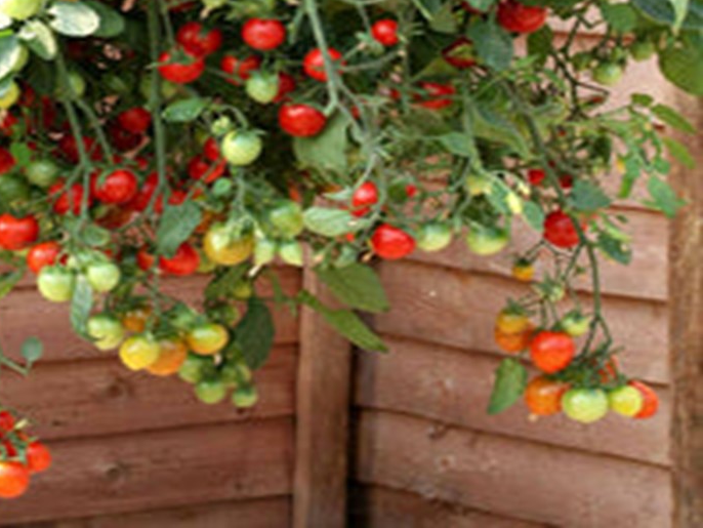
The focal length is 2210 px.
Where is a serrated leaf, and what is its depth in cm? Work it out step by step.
Location: (356, 286)
Edges: (318, 268), (389, 305)
Size in pixels = √((389 − 318)² + (305 − 268)²) = 80 px
Actual size ≈ 5.1 cm
Depth = focal length × actual size / size in pixels = 2210 × 5.1 / 80 = 140.9 cm
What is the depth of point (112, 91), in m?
1.326
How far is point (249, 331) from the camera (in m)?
1.455
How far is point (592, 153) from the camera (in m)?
1.435
